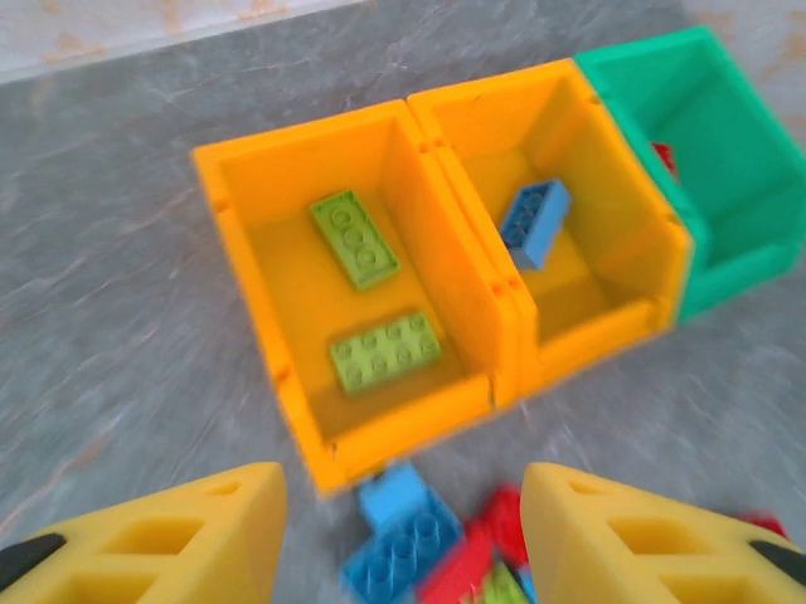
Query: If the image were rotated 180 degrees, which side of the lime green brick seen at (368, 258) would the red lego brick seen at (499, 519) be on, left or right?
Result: left
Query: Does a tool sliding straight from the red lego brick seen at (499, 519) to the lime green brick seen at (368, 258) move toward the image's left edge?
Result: yes
